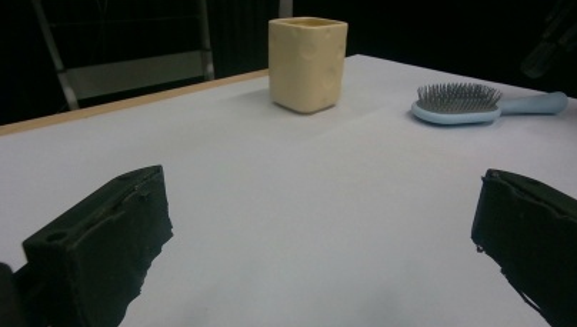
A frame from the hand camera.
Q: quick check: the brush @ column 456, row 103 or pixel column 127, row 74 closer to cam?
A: the brush @ column 456, row 103
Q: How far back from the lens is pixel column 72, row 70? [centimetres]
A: 148.0 centimetres
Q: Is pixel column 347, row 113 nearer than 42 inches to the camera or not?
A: yes
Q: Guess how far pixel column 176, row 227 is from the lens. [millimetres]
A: 230 millimetres
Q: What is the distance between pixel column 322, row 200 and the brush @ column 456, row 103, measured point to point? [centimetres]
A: 26.5 centimetres
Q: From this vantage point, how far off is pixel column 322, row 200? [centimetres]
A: 26.2 centimetres
